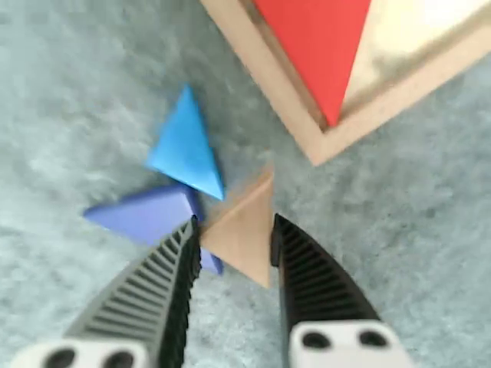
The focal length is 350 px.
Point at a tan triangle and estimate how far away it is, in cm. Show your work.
Location: (235, 235)
Edge pixels: (206, 224), (271, 227)
Size in pixels = √((271 − 206)² + (227 − 224)²) = 65 px
Physical size ≈ 2.3 cm
Distance from the camera = focal length × physical size ÷ size in pixels = 350 × 2.3 ÷ 65 = 12.4 cm
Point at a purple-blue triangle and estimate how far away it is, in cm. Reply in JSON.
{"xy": [146, 216], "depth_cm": 14.4}
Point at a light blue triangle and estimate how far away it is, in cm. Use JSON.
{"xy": [181, 155], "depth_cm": 13.1}
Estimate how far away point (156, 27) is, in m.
0.127
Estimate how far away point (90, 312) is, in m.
0.084
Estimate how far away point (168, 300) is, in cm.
8.8
